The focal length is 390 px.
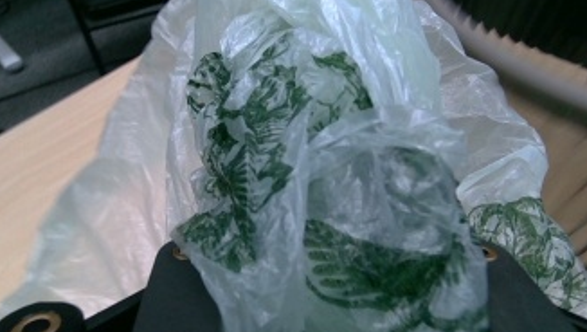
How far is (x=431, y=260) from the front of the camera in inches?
2.67

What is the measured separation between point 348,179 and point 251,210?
0.019 meters

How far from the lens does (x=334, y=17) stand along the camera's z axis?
0.094 m

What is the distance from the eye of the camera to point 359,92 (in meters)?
0.086

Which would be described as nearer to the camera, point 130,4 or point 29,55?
point 130,4

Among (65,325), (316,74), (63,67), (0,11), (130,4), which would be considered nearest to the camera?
(65,325)

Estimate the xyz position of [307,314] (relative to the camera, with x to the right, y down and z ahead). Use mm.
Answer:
(2, 25, 65)

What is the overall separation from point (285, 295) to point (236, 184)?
22 mm

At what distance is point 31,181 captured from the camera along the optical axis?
422 millimetres

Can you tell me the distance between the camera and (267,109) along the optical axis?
3.07 inches

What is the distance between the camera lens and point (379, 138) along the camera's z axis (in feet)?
0.259

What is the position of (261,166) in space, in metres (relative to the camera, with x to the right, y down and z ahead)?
(-0.006, 0.000, 0.073)

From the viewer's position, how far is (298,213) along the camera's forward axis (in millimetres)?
68

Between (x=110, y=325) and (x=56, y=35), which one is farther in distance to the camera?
(x=56, y=35)

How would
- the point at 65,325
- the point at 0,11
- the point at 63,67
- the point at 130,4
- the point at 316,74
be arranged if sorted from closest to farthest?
the point at 65,325 < the point at 316,74 < the point at 130,4 < the point at 63,67 < the point at 0,11

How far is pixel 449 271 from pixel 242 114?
4.8cm

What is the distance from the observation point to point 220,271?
0.066 meters

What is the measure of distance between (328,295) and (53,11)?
86.73 inches

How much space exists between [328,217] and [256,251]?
14 millimetres

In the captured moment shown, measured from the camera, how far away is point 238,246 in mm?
68

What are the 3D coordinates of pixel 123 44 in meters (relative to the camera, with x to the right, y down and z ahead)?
(-0.716, -0.511, 1.618)

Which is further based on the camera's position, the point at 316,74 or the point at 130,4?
the point at 130,4
